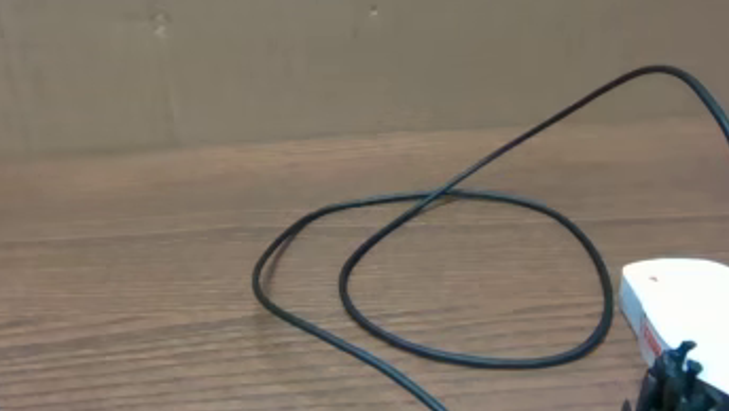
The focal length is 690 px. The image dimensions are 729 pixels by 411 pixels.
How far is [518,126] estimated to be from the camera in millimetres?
608

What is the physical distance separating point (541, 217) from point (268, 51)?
0.269 m

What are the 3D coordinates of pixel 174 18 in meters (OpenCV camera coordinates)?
(-0.164, -0.162, 0.572)

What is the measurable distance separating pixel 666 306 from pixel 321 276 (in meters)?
0.196

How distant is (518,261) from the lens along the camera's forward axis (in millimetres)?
438

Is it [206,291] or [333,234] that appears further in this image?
[333,234]

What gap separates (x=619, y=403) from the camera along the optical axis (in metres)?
0.336

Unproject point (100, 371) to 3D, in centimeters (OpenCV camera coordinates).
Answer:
(-14.6, 9.2, 37.6)

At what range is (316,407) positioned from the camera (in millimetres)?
345

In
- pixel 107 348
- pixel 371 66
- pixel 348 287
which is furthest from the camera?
pixel 371 66

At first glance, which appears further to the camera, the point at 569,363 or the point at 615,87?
the point at 615,87

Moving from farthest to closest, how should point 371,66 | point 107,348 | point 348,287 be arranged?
point 371,66 > point 348,287 > point 107,348

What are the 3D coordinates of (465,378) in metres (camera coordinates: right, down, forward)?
(0.049, 0.085, 0.357)

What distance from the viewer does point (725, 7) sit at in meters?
0.568

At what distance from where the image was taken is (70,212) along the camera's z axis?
0.535 metres

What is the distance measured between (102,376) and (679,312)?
0.952ft

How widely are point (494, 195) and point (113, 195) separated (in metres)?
0.305

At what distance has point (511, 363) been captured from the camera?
0.360 metres

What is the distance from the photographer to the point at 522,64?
59.0 centimetres

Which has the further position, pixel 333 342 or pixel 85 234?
pixel 85 234

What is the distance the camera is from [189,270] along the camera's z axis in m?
0.454

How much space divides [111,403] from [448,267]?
0.691 feet

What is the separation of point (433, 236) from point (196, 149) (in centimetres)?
26.2
